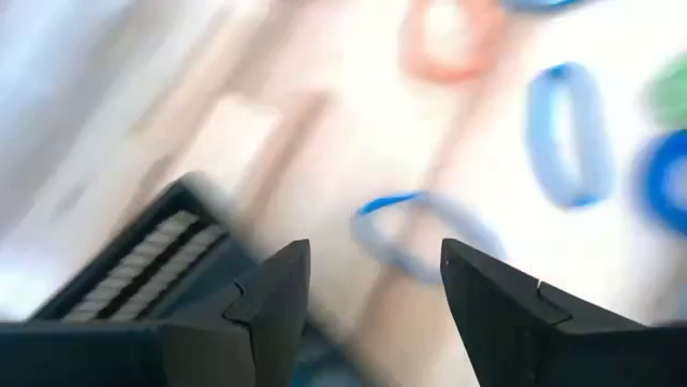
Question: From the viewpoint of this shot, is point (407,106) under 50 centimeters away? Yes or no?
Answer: Yes

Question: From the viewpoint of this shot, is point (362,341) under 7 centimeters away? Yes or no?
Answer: No

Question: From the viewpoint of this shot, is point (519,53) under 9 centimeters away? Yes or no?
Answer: No

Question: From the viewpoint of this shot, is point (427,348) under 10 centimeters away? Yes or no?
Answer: No

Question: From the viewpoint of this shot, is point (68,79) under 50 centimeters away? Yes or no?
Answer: Yes

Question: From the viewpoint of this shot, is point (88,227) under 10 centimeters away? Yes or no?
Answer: No

